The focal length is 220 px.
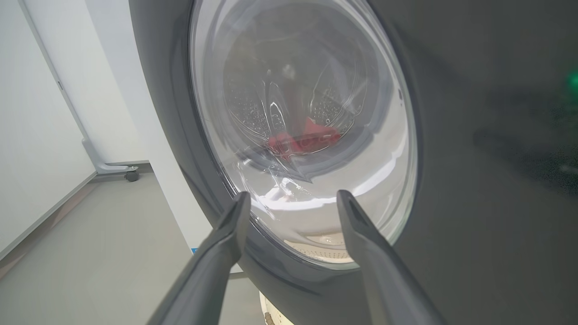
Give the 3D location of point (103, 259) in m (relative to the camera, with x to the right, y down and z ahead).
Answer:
(-0.519, 0.293, 0.602)

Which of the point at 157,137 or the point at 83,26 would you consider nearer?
the point at 157,137

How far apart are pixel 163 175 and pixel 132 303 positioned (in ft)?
1.217

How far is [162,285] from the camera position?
0.541 metres

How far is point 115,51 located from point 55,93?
0.813m

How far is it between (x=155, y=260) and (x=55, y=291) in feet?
0.798

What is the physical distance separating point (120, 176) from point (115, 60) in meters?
0.864

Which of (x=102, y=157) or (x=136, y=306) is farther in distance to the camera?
(x=102, y=157)

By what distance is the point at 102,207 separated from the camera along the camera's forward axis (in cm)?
78.1

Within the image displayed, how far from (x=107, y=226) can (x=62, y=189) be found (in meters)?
0.302

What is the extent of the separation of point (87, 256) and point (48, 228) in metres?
0.247

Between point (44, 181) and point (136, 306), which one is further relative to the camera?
point (44, 181)

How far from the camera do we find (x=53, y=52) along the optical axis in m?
0.734

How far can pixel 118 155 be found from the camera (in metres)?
0.950

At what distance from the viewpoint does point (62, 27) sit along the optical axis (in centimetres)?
69.9

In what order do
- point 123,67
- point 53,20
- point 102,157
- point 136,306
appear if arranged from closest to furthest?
point 123,67, point 136,306, point 53,20, point 102,157

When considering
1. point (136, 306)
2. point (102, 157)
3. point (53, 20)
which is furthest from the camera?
point (102, 157)

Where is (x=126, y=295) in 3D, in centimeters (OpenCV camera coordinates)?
(-39.3, 33.9, 51.8)

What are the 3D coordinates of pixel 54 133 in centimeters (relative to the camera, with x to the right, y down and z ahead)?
(-85.9, -8.1, 77.6)

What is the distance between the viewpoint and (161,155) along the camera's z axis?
14.16 inches

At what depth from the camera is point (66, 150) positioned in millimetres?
822

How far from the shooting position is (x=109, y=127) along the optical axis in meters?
0.884

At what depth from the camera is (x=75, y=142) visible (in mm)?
861
